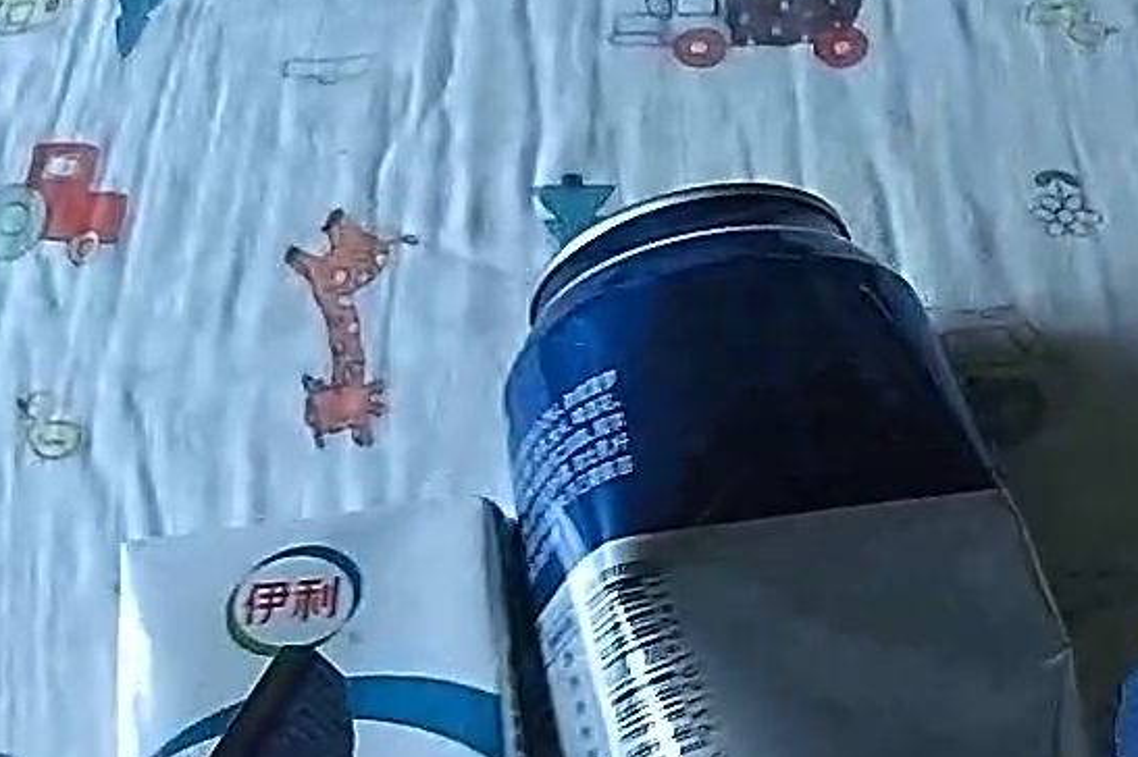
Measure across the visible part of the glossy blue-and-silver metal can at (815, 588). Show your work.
Physical size ≈ 6.6 cm
Opposite edges: (543, 654), (1027, 538)
Size in pixels = √((1027 − 543)² + (654 − 538)²) = 498 px
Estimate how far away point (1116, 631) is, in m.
0.20
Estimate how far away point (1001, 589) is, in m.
0.16
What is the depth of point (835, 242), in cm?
18.2
